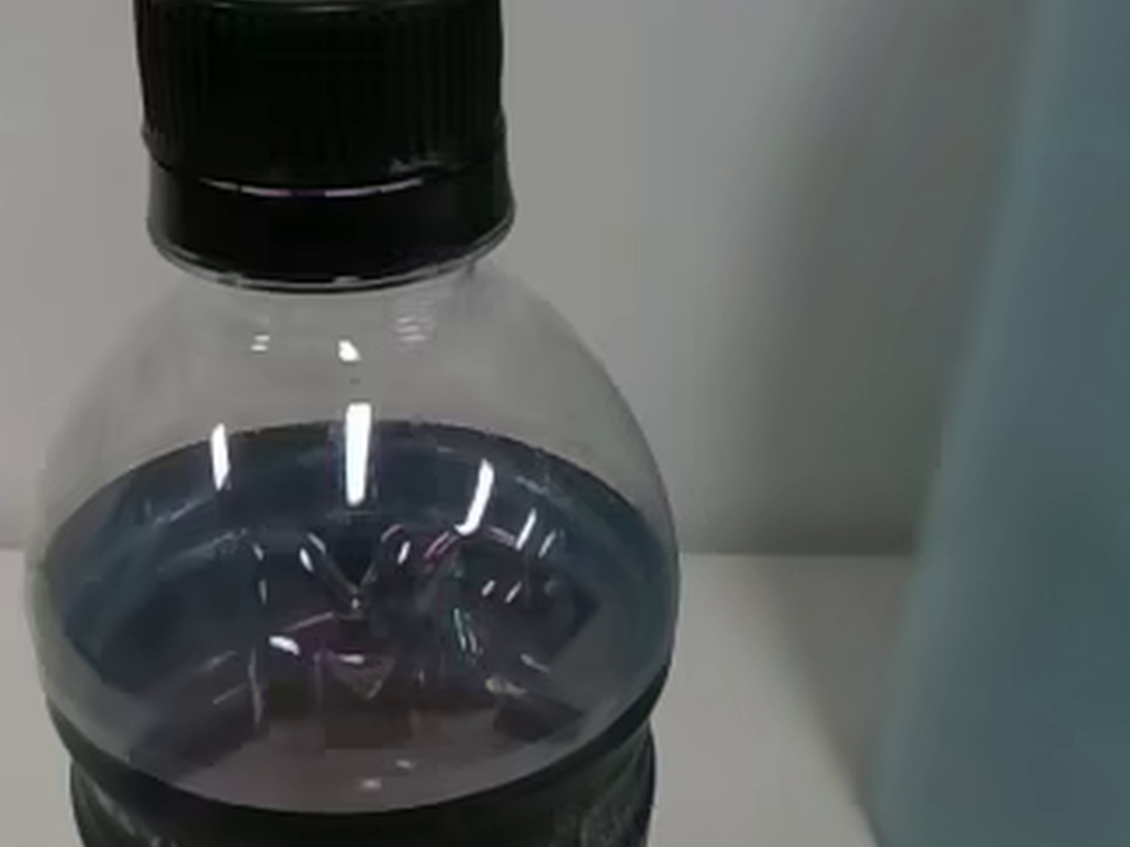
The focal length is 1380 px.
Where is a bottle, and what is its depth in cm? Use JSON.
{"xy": [351, 638], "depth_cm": 12.0}
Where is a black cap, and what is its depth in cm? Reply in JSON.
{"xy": [281, 103], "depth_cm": 10.4}
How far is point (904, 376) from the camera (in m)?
0.338
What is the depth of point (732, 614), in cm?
34.4
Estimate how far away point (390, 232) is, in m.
0.110
